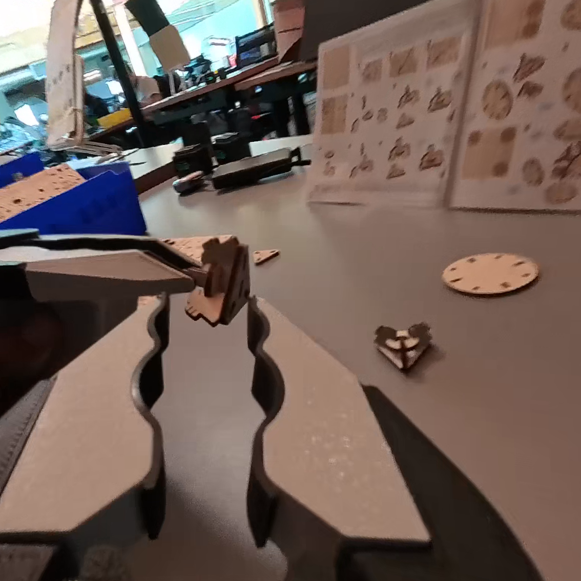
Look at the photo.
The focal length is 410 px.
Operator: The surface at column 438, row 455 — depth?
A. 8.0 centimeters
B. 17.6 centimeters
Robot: A
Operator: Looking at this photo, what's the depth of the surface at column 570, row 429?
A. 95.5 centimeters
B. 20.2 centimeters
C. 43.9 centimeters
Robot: B
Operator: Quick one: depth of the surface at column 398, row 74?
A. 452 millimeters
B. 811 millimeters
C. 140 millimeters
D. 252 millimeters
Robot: A
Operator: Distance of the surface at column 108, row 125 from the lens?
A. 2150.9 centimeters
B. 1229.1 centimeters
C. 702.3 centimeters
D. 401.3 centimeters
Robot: D
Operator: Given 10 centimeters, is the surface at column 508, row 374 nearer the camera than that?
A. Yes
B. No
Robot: B
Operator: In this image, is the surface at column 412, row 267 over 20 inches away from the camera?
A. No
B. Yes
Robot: A
